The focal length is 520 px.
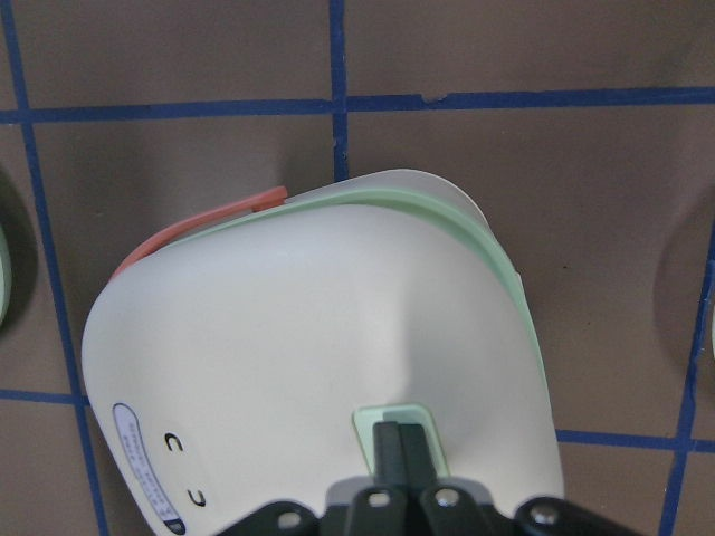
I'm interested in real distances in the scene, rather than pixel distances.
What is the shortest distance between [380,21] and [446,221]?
0.19 m

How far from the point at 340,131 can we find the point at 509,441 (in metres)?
0.23

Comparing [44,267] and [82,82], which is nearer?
[82,82]

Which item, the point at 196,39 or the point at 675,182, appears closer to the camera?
the point at 675,182

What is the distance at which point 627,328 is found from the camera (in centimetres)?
35.3

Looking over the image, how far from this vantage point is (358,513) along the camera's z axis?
0.359 feet

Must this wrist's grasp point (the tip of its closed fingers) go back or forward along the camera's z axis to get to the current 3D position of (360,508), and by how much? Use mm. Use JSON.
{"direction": "back", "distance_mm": 49}

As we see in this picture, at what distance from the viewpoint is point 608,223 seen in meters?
0.34

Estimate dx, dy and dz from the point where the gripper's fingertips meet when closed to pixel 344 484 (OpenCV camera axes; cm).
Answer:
(-1.7, 0.8, 0.1)

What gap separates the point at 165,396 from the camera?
0.21m

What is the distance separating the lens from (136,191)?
0.39 metres

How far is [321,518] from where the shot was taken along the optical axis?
112mm

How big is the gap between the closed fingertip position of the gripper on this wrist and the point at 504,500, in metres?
0.05

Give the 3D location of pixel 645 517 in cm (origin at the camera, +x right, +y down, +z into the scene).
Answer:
(21.3, 19.2, 38.9)

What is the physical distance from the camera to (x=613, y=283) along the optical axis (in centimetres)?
34.6

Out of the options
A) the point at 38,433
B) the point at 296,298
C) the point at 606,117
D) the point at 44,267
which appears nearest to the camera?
the point at 296,298

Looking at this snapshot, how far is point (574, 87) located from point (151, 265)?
0.870 ft

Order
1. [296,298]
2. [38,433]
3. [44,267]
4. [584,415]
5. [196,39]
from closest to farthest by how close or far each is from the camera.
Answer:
1. [296,298]
2. [196,39]
3. [584,415]
4. [44,267]
5. [38,433]

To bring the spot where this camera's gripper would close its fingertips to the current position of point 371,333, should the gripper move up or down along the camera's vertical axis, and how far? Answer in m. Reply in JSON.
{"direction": "up", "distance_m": 0.037}

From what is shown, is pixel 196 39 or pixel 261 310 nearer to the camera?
pixel 261 310

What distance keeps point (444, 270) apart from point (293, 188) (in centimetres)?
20.8

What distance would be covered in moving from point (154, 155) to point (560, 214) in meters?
0.29

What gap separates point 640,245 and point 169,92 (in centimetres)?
33.6

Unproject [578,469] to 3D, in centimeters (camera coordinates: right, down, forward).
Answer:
(16.1, 15.4, 38.8)

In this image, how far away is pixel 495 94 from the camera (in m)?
0.33

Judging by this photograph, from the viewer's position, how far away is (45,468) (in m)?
0.49

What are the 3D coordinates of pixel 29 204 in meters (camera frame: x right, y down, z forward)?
(-0.265, -0.047, 0.407)
